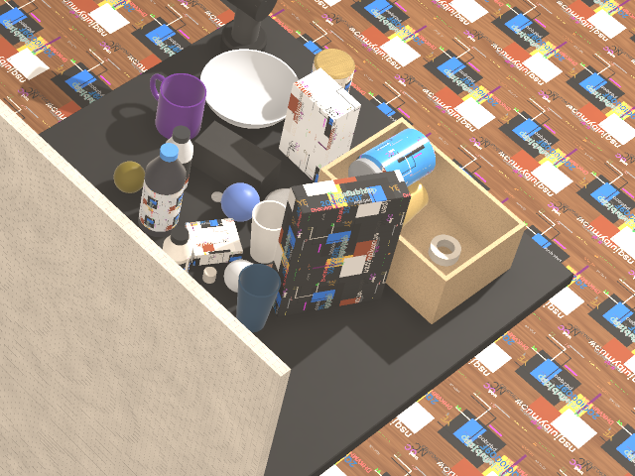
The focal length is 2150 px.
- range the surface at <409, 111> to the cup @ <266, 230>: 1.3 metres
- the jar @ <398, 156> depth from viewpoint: 3.6 metres
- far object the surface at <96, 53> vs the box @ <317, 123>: The surface at <96, 53>
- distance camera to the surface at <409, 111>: 4.8 metres
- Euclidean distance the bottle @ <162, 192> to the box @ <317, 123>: 0.3 metres
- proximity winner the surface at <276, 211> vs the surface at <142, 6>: The surface at <276, 211>
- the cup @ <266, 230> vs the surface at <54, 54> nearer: The cup @ <266, 230>
